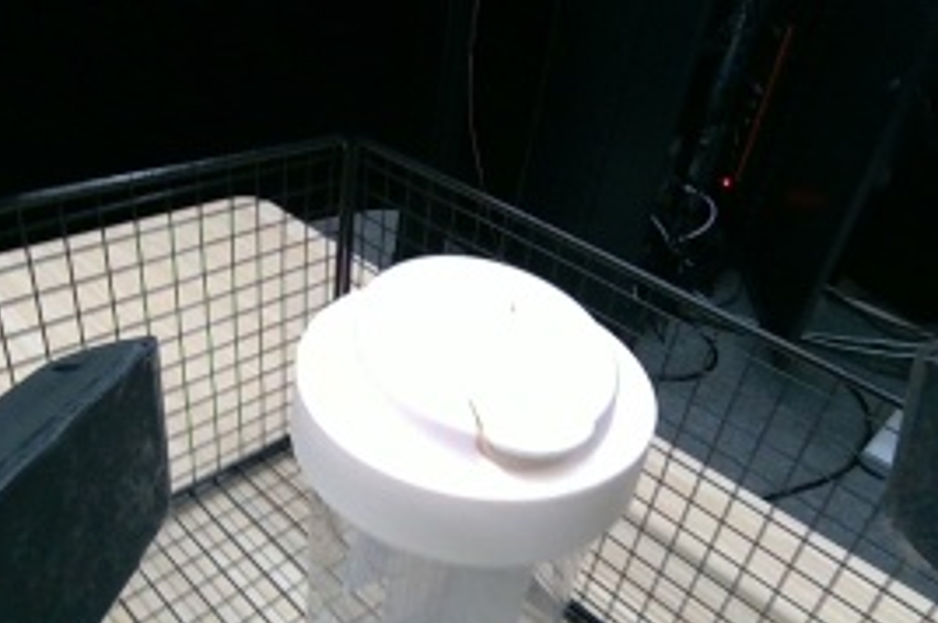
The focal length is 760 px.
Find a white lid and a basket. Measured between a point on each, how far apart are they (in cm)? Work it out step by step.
White lid: pixel (474, 404), depth: about 15.2 cm
Basket: pixel (757, 614), depth: about 34.9 cm
Gap in the image plane: about 18.3 cm
Depth gap = 34.9 - 15.2 = 19.7 cm
Straight-line distance = sqrt(gap in the image plane^2 + depth gap^2) = sqrt(18.3^2 + 19.7^2) = 26.9 cm
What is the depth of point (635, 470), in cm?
16.3
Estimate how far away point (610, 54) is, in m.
1.519
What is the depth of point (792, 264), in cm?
159.2
